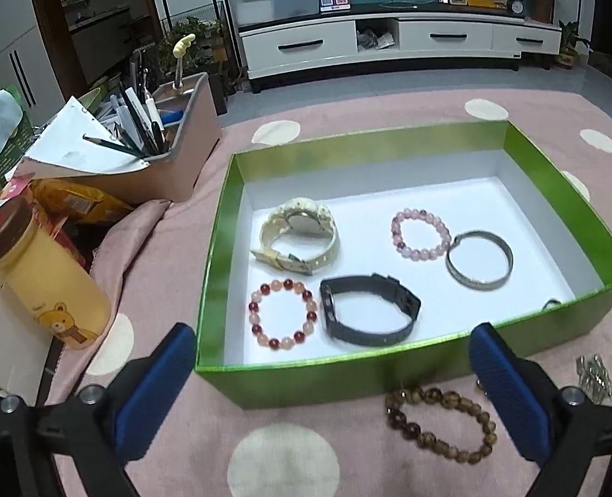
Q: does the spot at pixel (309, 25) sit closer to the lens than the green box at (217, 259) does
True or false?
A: false
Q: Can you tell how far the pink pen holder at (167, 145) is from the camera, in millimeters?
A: 367 mm
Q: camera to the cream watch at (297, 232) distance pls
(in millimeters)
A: 316 mm
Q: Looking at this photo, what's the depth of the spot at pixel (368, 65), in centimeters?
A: 167.2 cm
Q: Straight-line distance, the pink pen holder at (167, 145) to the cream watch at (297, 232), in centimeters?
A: 19.9 cm
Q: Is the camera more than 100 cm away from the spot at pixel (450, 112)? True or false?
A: false
